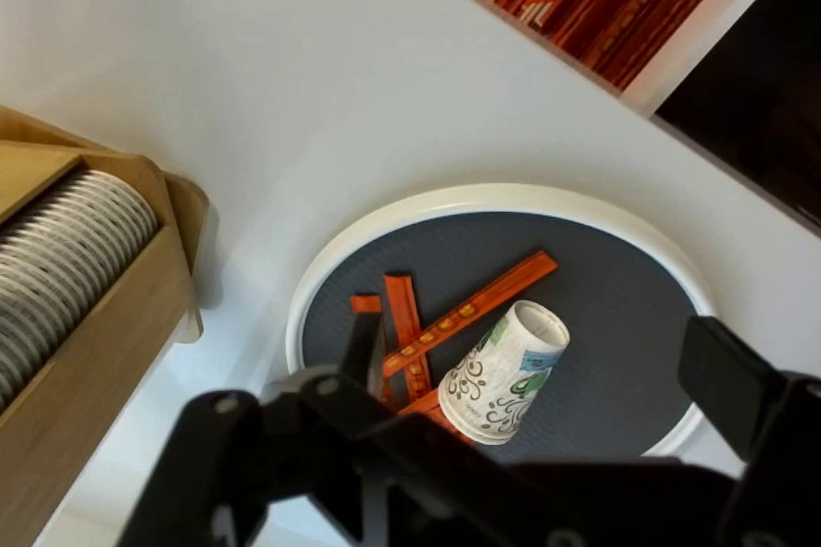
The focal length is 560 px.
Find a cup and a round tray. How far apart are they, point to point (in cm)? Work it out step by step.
Cup: pixel (491, 386), depth ≈ 51.0 cm
Round tray: pixel (450, 236), depth ≈ 49.5 cm
Gap in the image plane ≈ 14.1 cm
Depth gap = 51.0 - 49.5 = 1.5 cm
Total distance = sqrt(gap in the image plane^2 + depth gap^2) = sqrt(14.1^2 + 1.5^2) = 14.2 cm
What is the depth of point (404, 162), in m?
0.482
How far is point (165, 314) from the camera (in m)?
0.514
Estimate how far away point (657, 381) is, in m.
0.580
